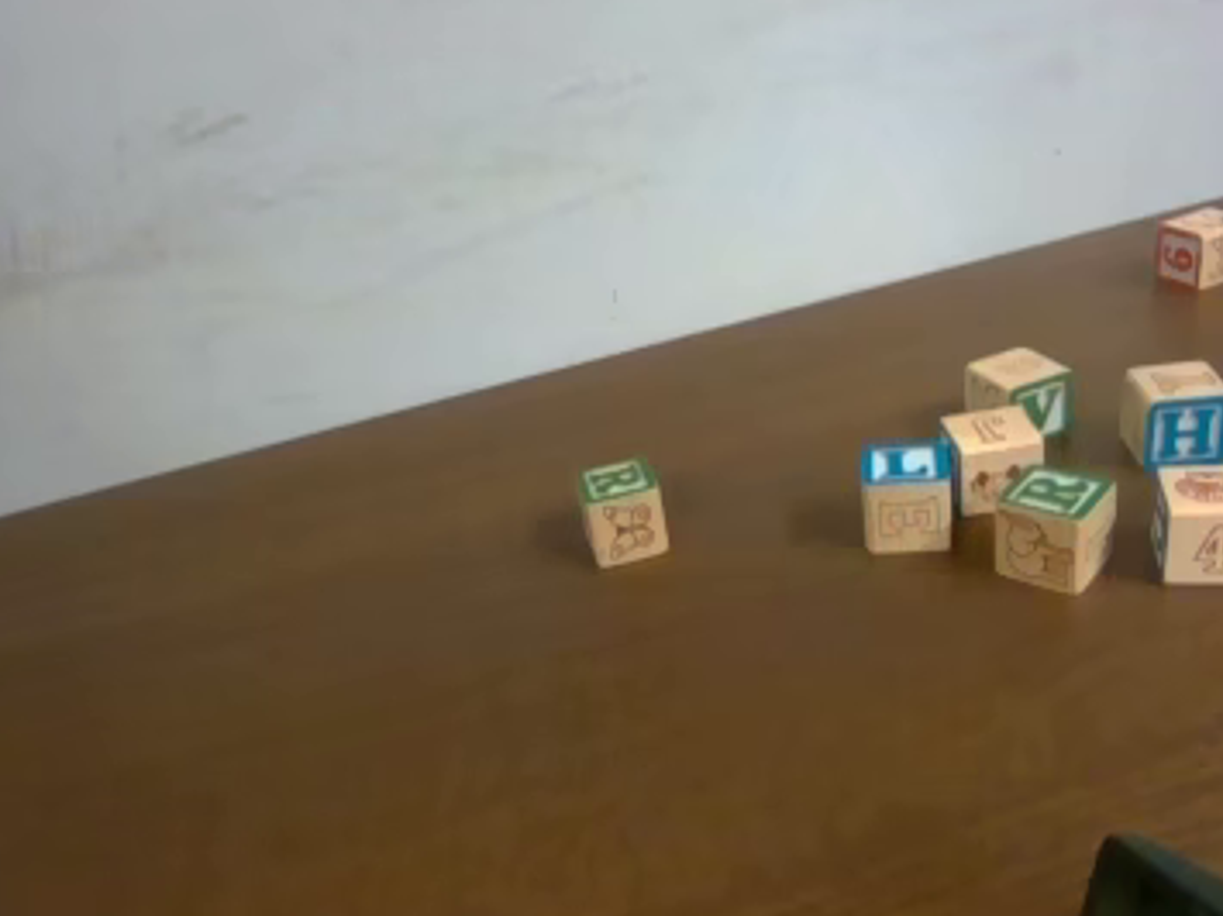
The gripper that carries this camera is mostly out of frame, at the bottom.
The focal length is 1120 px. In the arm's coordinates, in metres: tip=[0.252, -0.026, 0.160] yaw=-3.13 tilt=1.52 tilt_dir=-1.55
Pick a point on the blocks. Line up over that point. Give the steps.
Blocks: at (1055, 532)
Spot straight below the gripper: below the picture
Offset right in the picture ~ 0.149 m
Offset up in the picture ~ 0.256 m
Picture right, in the arm's axes = (cos(yaw), sin(yaw)) = (cos(-3.13), sin(-3.13)) = (-1.000, -0.012)
Picture up, in the arm's axes = (-sin(yaw), cos(yaw)) = (0.012, -1.000)
Move = offset right * picture right + offset up * picture up = 0.149 * (-1.000, -0.012) + 0.256 * (0.012, -1.000) = (-0.146, -0.258) m
Goal = tip + move = (0.252, -0.026) + (-0.146, -0.258) = (0.106, -0.284) m
Distance to move = sqrt((-0.146)**2 + (-0.258)**2) = 0.296 m
Lined up before the move (within 0.02 m)? 0.296 >= 0.02, so no
